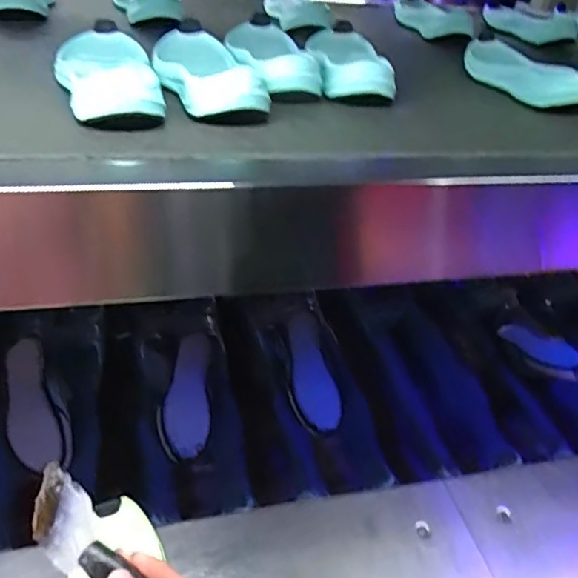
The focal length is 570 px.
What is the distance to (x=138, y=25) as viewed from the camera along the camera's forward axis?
0.76 m

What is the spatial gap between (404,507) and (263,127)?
1.533 ft

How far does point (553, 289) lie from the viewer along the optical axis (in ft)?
3.78

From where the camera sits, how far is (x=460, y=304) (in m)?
1.11

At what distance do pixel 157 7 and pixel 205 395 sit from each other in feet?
1.72

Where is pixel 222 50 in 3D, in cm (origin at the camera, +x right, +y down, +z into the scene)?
(-7.6, -27.5, 65.9)

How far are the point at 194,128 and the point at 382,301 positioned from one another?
606 mm

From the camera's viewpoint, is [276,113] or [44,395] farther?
[44,395]

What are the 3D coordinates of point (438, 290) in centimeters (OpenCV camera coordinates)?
(29.0, 0.2, 111.2)

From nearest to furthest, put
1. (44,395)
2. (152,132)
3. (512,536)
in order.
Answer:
(152,132)
(512,536)
(44,395)

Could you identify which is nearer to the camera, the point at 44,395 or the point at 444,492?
the point at 444,492

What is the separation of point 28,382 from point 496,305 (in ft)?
2.69

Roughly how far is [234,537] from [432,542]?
0.745 ft

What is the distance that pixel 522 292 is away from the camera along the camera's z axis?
3.826 ft

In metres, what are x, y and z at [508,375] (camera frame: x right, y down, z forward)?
(0.405, 0.159, 1.057)

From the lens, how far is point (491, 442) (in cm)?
88.6

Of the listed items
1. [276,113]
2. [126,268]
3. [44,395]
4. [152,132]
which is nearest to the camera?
[152,132]

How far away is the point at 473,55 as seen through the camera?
753 mm

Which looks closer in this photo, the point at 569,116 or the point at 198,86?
the point at 198,86

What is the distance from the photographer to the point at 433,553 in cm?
65.0

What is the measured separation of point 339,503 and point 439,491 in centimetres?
13.2

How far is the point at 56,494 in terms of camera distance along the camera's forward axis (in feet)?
1.05

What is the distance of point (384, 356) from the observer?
1.00 meters
